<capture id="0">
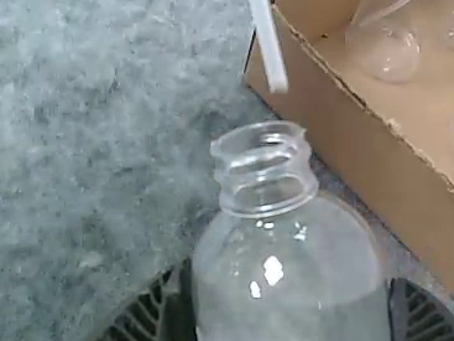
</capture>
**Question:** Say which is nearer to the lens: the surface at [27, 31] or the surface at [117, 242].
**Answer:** The surface at [117, 242]

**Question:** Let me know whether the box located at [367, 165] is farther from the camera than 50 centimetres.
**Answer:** No

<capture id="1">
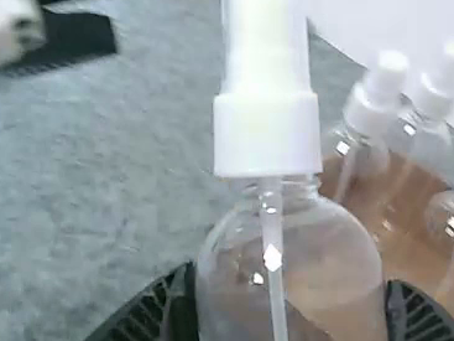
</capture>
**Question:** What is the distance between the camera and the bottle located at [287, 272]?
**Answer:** ~11.3 centimetres

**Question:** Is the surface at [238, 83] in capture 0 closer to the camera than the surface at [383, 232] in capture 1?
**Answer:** Yes

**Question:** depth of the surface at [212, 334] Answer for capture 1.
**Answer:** ~12.3 centimetres

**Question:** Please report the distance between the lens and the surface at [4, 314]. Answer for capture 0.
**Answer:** ~19.7 centimetres

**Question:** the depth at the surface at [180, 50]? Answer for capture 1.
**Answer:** ~49.9 centimetres

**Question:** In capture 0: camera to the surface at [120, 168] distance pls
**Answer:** ~22.8 centimetres

